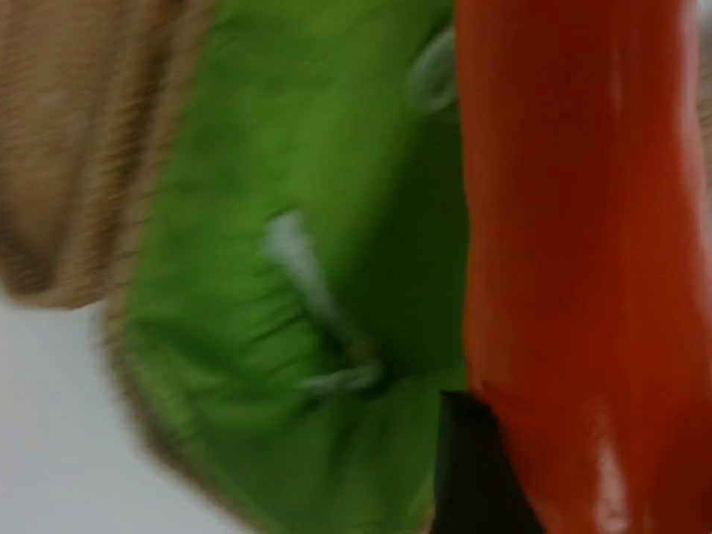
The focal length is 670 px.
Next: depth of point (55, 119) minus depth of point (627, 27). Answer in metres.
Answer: 0.250 m farther.
